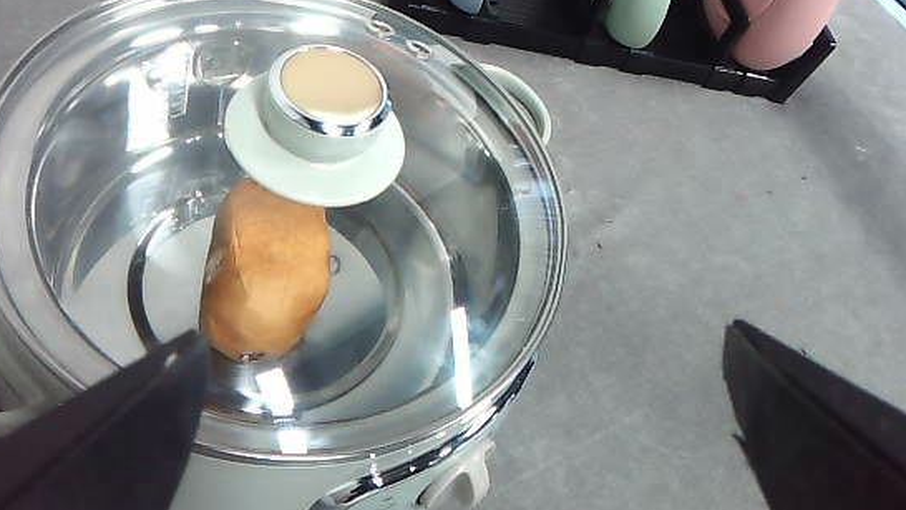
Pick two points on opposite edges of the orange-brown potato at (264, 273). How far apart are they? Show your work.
True span ≈ 5.7 cm
Edge pixels: (206, 261), (326, 286)
Span in the image = √((326 − 206)² + (286 − 261)²) = 123 px
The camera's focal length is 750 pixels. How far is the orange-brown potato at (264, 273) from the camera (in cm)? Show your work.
Distance from the camera = focal length × true span / span in the image = 750 × 5.7 / 123 = 34.8 cm
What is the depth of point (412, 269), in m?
0.44
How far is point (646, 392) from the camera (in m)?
0.48
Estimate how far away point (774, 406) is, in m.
0.11
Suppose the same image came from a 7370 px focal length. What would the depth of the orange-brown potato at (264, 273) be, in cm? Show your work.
Distance from the camera = focal length × true span / span in the image = 7370 × 5.7 / 123 = 341.5 cm
